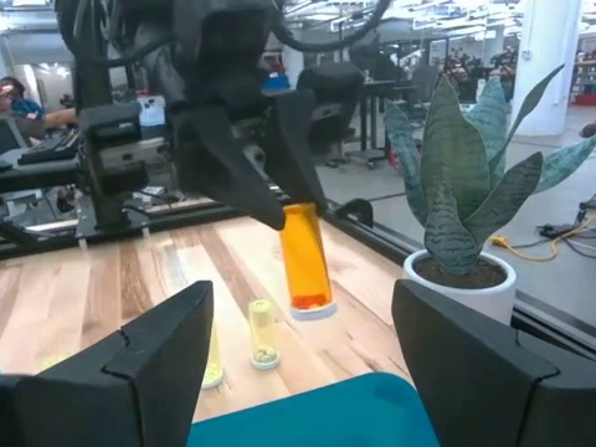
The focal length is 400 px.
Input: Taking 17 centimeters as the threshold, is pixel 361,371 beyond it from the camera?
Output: yes
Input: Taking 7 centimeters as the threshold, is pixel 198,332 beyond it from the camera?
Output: yes
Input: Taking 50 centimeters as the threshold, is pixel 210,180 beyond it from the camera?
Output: no
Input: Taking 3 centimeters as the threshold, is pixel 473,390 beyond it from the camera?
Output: yes
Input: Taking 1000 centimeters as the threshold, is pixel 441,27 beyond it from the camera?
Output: no
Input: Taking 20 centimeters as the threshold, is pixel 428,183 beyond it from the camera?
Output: yes
